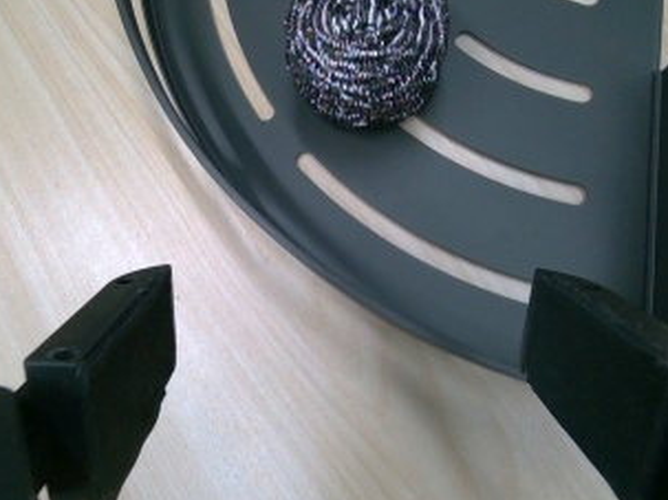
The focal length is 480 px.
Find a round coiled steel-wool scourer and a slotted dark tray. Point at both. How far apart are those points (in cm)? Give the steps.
Round coiled steel-wool scourer: pixel (364, 38), depth ≈ 15.7 cm
Slotted dark tray: pixel (633, 144), depth ≈ 17.7 cm
Difference across the image ≈ 10.7 cm
Depth difference = 17.7 - 15.7 = 2.0 cm
Distance = √(difference across the image² + depth difference²) = √(10.7² + 2.0²) = 10.9 cm
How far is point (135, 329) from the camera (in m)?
0.079
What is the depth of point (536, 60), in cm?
18.8
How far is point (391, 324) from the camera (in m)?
0.181
